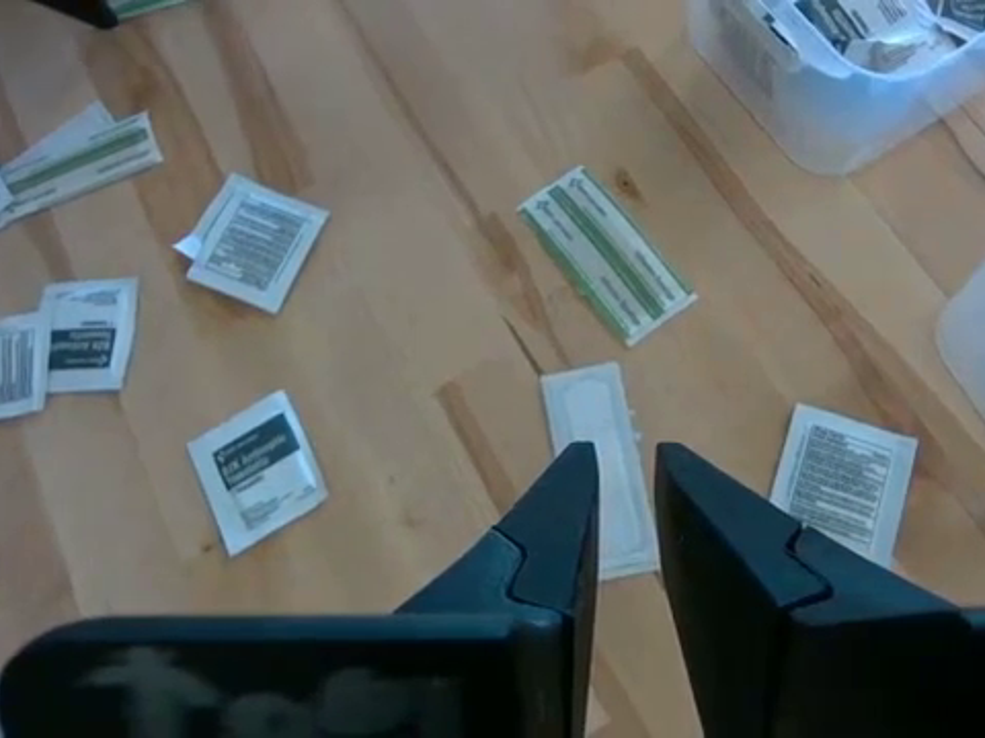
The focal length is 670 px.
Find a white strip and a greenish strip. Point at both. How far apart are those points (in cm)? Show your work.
White strip: pixel (585, 390), depth ≈ 29.4 cm
Greenish strip: pixel (559, 193), depth ≈ 32.2 cm
Offset in the image plane ≈ 9.5 cm
Depth offset = 32.2 − 29.4 = 2.8 cm
Total distance = √(offset in the image plane² + depth offset²) = √(9.5² + 2.8²) = 9.9 cm
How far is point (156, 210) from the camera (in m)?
0.34
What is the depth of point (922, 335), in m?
0.29
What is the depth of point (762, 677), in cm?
6.6
